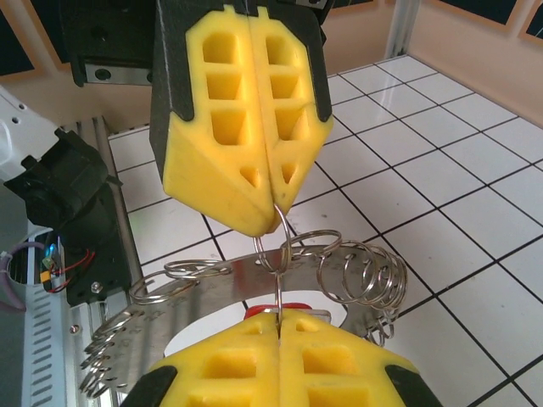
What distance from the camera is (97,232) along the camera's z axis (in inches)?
16.34

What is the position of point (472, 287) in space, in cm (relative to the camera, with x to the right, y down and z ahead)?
(23.5, 9.5, 38.9)

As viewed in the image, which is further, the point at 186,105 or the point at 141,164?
the point at 141,164

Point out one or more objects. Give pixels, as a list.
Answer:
- keyring (197,264)
- red keys (296,305)

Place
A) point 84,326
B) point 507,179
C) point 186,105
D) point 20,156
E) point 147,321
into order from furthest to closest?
point 507,179 > point 84,326 > point 20,156 > point 147,321 > point 186,105

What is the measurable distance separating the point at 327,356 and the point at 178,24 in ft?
0.303

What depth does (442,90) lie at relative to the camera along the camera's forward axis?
0.689 metres

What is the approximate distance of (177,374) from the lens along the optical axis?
0.061 meters

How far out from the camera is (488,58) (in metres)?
0.675

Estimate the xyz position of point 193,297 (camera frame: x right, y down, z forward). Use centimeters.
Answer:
(-2.8, 3.2, 11.8)

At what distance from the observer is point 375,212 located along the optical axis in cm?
47.2

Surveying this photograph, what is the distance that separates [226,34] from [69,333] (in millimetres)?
391

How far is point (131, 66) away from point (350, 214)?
38.3 centimetres

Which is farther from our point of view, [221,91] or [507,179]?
[507,179]

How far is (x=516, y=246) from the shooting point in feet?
1.398

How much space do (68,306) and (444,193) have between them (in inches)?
20.51

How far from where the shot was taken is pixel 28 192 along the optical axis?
0.334 meters

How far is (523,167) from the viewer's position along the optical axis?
1.719 feet
